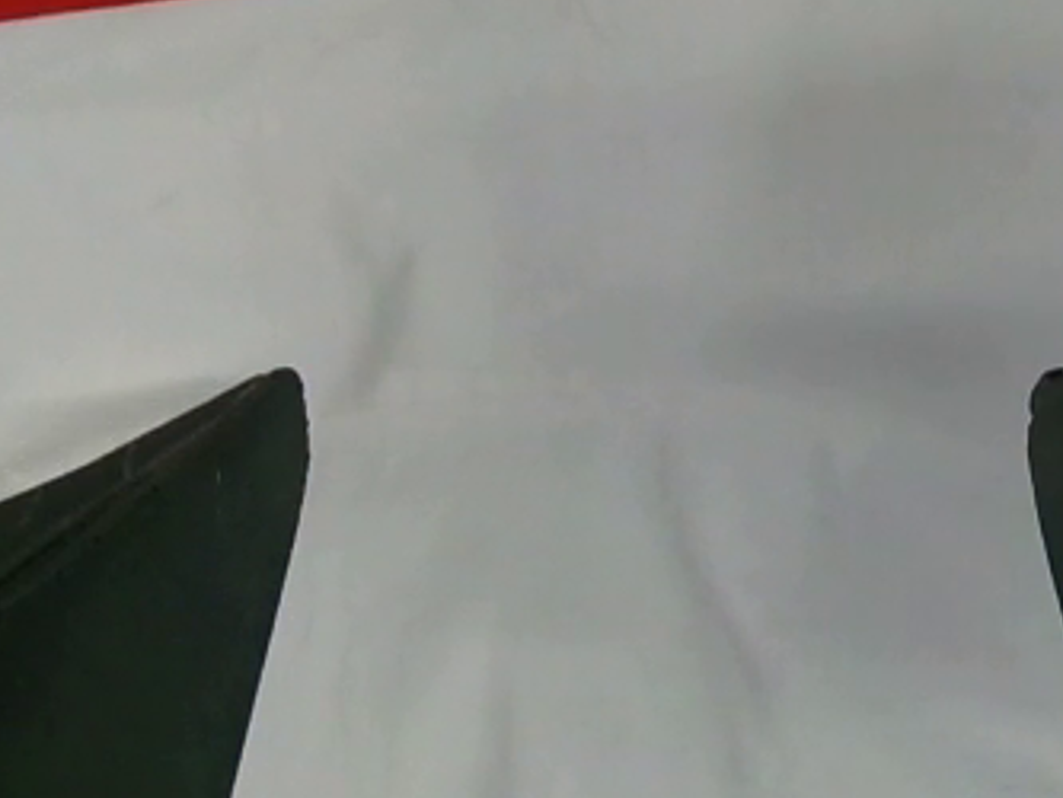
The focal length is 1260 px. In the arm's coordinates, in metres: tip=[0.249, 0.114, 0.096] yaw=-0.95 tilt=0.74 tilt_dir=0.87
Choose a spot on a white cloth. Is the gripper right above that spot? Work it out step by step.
White cloth: at (668, 250)
Going straight down, the gripper lands at: (774, 278)
Error right in the picture ~ -0.019 m
Error up in the picture ~ 0.004 m
Picture right, in the arm's axes = (cos(yaw), sin(yaw)) = (cos(-0.95), sin(-0.95)) = (0.582, -0.813)
Picture up, in the arm's axes = (-sin(yaw), cos(yaw)) = (0.813, 0.582)
Move = error right * picture right + error up * picture up = -0.019 * (0.582, -0.813) + 0.004 * (0.813, 0.582) = (-0.008, 0.018) m
New position = tip + move = (0.249, 0.114) + (-0.008, 0.018) = (0.241, 0.132) m
Length of the move = sqrt((-0.008)**2 + 0.018**2) = 0.01970 m
Lined up (within 0.02 m)? 0.01970 < 0.02, so yes
